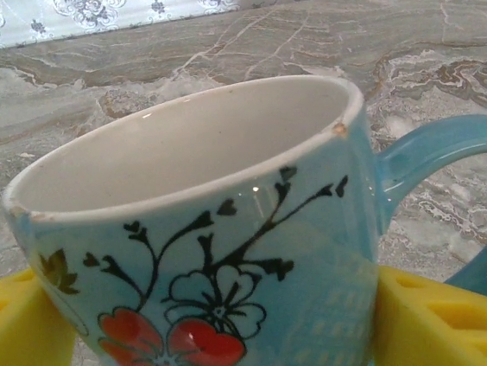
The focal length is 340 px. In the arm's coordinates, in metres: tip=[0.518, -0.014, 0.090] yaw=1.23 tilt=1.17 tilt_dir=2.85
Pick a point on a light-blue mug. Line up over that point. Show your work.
Light-blue mug: pixel (193, 280)
Going straight down, the gripper lands at: (219, 286)
Error right in the image ≈ 0.000 m
Error up in the image ≈ -0.013 m
Image right, in the arm's axes = (cos(yaw), sin(yaw)) = (cos(1.23), sin(1.23)) = (0.334, 0.942)
Image up, in the arm's axes = (-sin(yaw), cos(yaw)) = (-0.942, 0.334)
Move = error right × image right + error up × image up = 0.000 × (0.334, 0.942) + (-0.013) × (-0.942, 0.334) = (0.012, -0.004) m
Goal = tip + move = (0.518, -0.014) + (0.012, -0.004) = (0.530, -0.018) m
Length of the move = √(0.012² + (-0.004)²) = 0.013 m
Lined up to begin with (within 0.02 m)? 0.013 < 0.02, so yes
